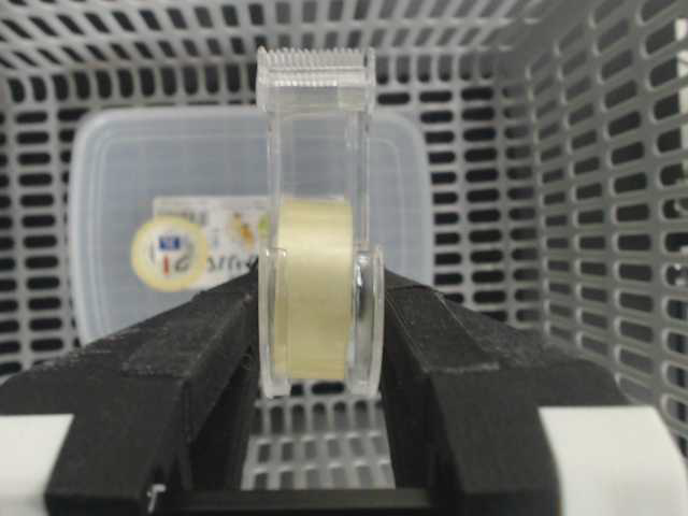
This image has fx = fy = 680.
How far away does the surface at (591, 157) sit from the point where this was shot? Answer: 40.6 cm
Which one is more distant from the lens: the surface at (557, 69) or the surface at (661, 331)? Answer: the surface at (557, 69)
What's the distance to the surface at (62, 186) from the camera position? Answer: 47.5 cm
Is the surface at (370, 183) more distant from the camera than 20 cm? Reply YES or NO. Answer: YES
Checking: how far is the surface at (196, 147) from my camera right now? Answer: 39.8 cm
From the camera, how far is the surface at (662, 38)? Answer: 33.7 cm
